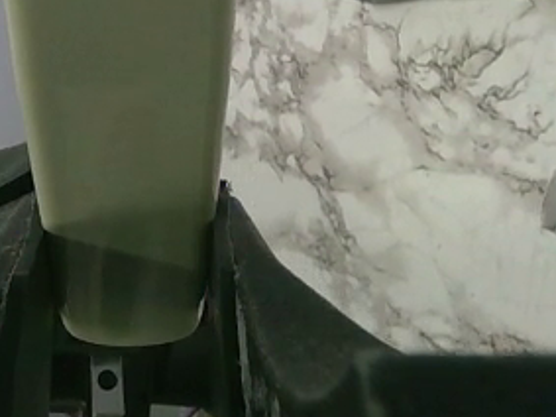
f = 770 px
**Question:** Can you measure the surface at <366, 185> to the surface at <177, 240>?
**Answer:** 391mm

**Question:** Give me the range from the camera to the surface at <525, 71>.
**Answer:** 405mm

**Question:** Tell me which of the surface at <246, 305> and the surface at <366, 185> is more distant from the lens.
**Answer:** the surface at <366, 185>

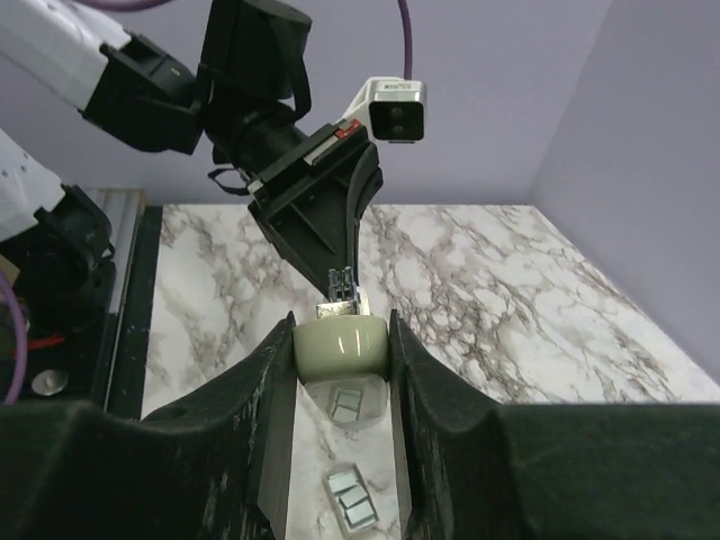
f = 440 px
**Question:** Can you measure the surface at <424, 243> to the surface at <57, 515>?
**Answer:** 709mm

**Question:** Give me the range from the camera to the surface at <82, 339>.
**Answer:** 462mm

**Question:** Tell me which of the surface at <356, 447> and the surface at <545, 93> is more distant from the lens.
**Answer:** the surface at <545, 93>

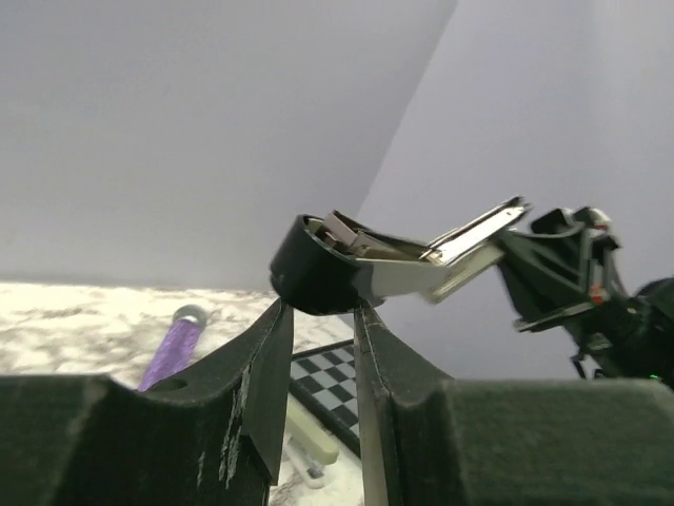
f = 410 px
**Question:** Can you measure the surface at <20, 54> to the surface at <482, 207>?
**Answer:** 773mm

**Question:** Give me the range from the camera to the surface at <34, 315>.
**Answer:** 524mm

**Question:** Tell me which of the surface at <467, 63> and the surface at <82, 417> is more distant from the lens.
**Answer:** the surface at <467, 63>

